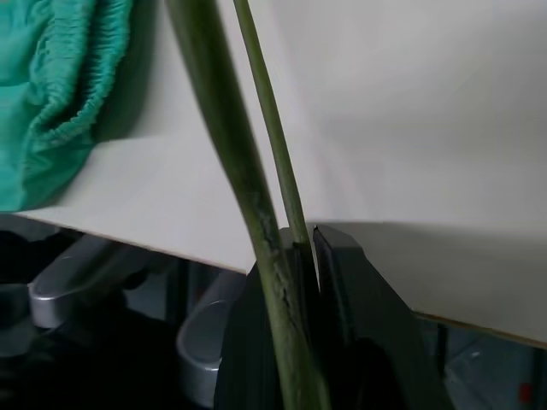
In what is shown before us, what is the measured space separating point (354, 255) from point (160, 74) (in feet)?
0.384

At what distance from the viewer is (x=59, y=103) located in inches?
5.64

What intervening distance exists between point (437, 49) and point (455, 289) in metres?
0.066

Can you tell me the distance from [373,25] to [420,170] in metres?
0.045

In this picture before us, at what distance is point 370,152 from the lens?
0.330 feet

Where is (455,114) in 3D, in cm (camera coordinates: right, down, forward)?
(5.0, -2.4, 8.9)

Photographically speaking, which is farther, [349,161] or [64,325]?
[64,325]

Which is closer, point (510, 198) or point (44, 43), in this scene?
point (510, 198)

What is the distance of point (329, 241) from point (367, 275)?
13 millimetres

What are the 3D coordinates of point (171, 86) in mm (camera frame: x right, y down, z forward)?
(-41, -50, 142)

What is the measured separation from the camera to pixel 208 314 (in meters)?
0.300

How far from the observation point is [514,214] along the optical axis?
8.4 centimetres

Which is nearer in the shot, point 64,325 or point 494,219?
point 494,219

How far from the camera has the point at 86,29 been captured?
0.137m

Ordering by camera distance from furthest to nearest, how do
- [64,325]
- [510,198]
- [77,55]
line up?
[64,325], [77,55], [510,198]

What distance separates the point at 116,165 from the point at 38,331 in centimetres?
29.7

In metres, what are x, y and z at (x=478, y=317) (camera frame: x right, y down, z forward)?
(0.056, 0.030, 0.089)

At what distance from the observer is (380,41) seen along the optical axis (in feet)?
0.318

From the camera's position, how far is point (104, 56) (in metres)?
0.140

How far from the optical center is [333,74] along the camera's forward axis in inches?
4.09

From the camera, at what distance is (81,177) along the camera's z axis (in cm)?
17.9

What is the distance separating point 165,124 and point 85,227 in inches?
3.32

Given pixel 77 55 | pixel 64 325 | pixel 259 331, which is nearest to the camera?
pixel 259 331
